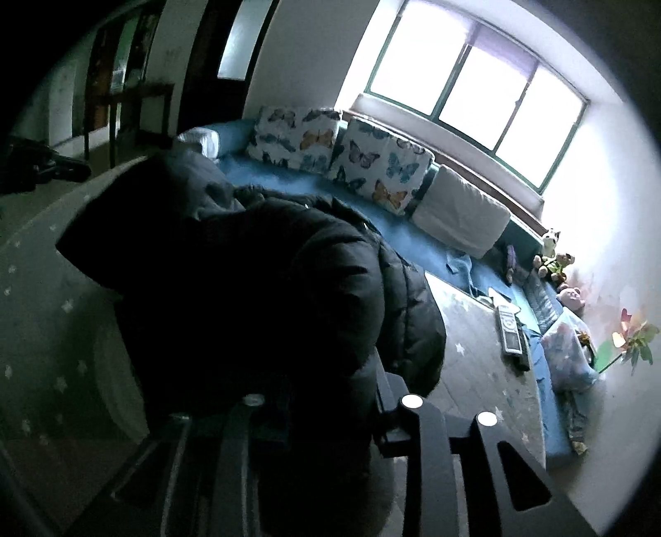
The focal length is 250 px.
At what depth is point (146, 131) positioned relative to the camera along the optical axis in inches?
83.24

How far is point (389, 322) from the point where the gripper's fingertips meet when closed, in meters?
0.142

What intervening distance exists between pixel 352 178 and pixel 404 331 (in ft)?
5.033

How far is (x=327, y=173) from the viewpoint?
1.664 meters

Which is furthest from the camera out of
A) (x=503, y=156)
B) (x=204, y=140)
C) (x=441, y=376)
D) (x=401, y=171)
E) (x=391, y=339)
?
(x=503, y=156)

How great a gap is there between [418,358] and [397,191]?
1.507 m

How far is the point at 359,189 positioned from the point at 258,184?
65.6 cm

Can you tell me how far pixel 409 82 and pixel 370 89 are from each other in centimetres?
41.1

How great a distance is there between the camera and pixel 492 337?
441 millimetres

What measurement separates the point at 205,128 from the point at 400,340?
1.671 m

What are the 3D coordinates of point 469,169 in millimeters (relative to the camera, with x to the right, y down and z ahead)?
(1125, -937, 1710)

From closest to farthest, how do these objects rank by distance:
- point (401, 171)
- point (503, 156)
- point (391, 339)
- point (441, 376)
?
point (391, 339) < point (441, 376) < point (401, 171) < point (503, 156)

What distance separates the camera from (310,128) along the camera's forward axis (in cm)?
154.8

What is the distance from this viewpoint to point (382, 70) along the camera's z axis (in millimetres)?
1858

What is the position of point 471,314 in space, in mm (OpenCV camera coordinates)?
(296, 63, 476)

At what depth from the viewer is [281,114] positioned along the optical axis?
5.102 ft

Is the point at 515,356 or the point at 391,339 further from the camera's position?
the point at 515,356

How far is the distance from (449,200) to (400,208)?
0.343 metres

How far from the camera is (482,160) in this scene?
1900 mm

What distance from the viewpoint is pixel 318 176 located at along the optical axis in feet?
5.331

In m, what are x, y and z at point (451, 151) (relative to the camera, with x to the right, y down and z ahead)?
(1.132, -1.253, 1.967)

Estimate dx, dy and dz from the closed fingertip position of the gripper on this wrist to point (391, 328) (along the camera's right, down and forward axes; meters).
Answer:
(0.061, 0.008, 0.125)

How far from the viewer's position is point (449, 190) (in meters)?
1.479

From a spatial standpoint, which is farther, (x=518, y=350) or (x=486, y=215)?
(x=486, y=215)

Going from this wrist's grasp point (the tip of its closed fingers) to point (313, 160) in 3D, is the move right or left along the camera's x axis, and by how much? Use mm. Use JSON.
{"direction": "left", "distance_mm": 121}

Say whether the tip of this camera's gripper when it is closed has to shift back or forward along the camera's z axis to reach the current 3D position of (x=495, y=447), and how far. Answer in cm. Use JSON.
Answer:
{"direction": "back", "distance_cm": 7.7}

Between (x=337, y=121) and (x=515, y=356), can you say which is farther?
(x=337, y=121)
